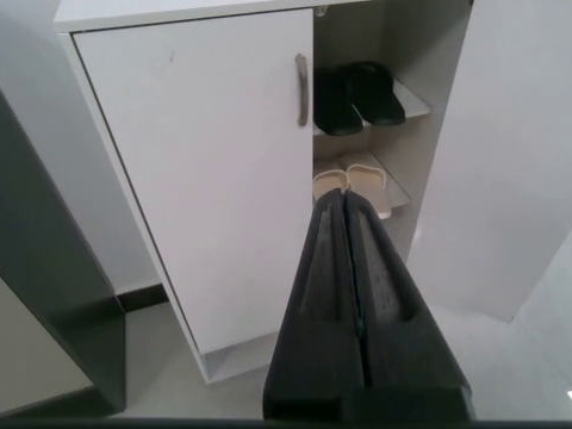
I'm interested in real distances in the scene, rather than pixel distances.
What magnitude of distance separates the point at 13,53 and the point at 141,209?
1.079 feet

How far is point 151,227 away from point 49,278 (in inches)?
9.06

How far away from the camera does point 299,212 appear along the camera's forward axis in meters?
0.60

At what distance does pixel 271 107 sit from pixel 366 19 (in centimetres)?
37.3

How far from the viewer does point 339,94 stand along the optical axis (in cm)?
68.1

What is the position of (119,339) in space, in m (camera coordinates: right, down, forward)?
(-0.369, 0.278, 0.886)

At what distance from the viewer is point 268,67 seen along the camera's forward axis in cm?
45.0

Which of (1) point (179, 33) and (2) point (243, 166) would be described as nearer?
(1) point (179, 33)

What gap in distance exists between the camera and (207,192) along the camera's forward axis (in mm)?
534

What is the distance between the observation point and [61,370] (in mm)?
673

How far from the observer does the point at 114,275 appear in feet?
3.02

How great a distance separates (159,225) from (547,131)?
60.5cm

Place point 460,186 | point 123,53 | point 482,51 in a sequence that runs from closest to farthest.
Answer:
point 123,53
point 482,51
point 460,186

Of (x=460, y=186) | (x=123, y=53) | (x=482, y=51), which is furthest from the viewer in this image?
(x=460, y=186)

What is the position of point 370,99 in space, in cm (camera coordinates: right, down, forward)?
(14.5, -19.8, 66.5)

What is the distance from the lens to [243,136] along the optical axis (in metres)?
0.50

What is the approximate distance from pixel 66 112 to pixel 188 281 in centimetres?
35.3

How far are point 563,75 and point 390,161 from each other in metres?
0.32

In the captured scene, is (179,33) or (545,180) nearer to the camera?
(179,33)

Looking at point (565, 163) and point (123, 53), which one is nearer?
point (123, 53)

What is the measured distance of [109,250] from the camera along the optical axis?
0.88 metres

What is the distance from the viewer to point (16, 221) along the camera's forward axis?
0.58 metres

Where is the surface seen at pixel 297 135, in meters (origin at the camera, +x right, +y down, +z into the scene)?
(0.016, -0.105, 0.517)
